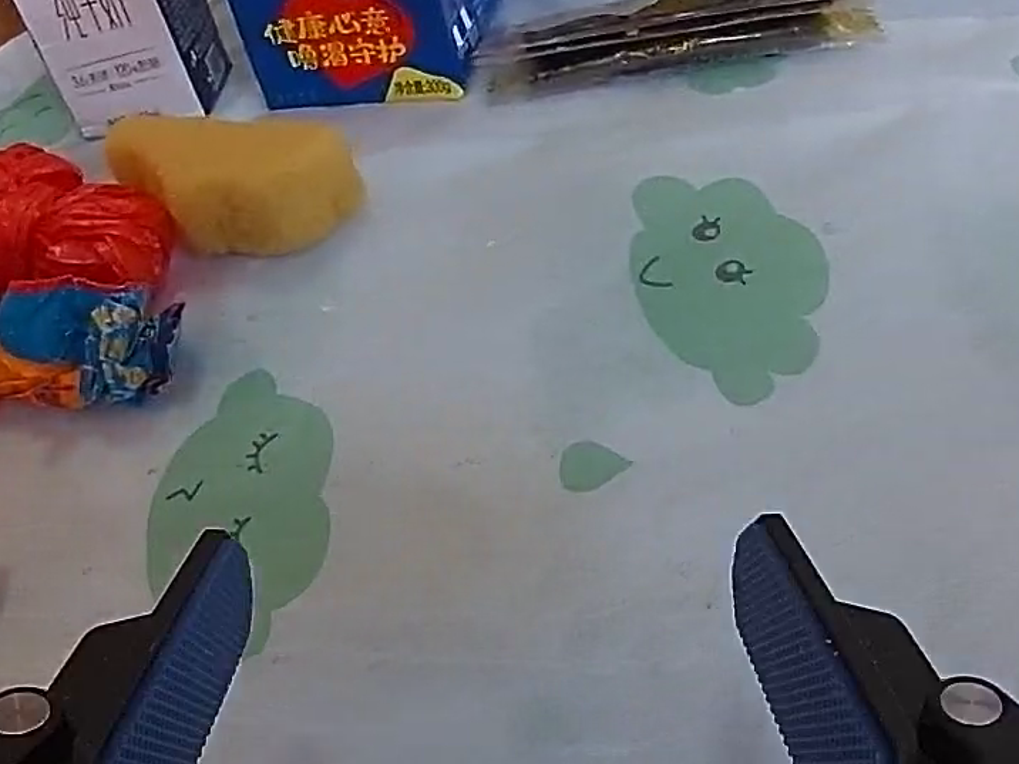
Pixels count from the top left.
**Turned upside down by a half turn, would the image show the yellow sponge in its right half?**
yes

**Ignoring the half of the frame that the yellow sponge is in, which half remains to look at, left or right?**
right

